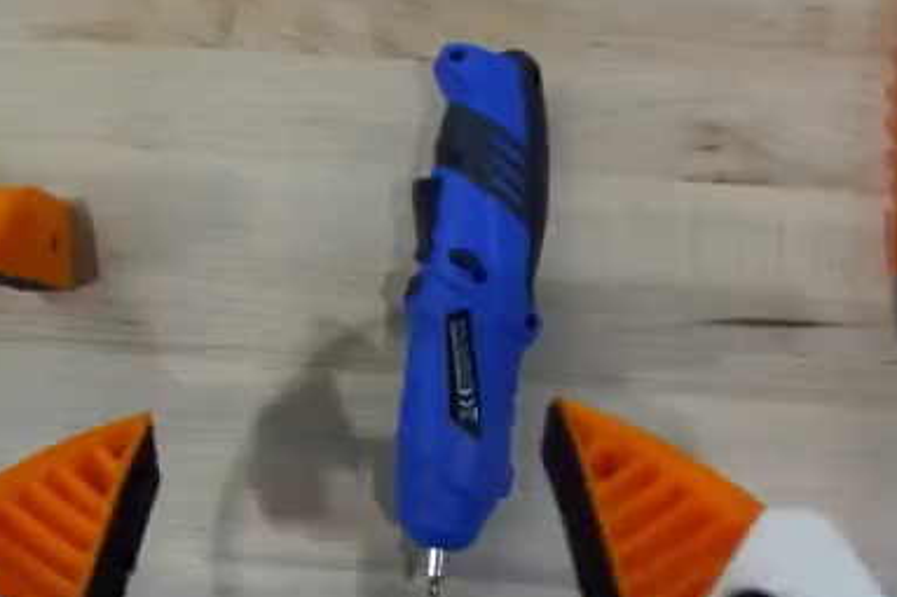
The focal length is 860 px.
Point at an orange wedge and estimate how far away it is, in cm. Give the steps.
Location: (15, 235)
Edges: (7, 284), (14, 186)
Size in the image = √((14 - 7)² + (284 - 186)²) = 98 px
True size ≈ 3.8 cm
Distance from the camera = focal length · true size / size in the image = 860 · 3.8 / 98 = 33.3 cm
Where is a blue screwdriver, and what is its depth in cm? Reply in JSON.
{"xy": [471, 350], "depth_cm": 33.6}
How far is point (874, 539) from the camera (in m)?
0.372
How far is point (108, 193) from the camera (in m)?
0.387
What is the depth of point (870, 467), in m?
0.372
